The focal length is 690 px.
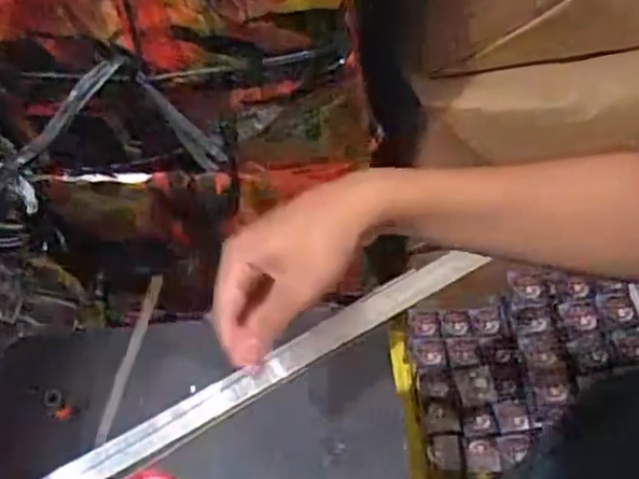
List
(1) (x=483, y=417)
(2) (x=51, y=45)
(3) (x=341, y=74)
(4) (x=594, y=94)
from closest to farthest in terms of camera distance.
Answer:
(2) (x=51, y=45)
(3) (x=341, y=74)
(4) (x=594, y=94)
(1) (x=483, y=417)

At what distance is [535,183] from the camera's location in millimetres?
439

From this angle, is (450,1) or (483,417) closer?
(450,1)

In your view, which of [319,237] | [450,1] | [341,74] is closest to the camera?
[319,237]

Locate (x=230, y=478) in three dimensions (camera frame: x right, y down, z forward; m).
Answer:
(-0.082, 0.217, 0.643)

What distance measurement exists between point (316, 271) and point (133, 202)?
468 millimetres

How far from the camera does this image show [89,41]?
0.579 m

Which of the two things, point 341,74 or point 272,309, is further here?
point 341,74

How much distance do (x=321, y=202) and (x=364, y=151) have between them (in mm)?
364

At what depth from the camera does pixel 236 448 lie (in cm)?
65.5

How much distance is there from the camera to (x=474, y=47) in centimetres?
88.2

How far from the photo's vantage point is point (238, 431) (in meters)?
0.662

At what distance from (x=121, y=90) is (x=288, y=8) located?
17.6cm

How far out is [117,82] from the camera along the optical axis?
614 millimetres

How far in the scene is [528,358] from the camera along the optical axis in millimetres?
1209

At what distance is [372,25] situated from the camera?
2.696 feet

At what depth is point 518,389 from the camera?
1203mm

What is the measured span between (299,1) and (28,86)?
0.289m

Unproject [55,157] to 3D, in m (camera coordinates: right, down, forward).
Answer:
(-0.297, -0.093, 0.761)

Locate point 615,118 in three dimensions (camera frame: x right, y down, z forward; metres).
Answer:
(0.413, -0.170, 0.971)

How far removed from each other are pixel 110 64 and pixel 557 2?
543mm

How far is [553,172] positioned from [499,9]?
46.2 cm

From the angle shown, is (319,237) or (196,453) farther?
(196,453)
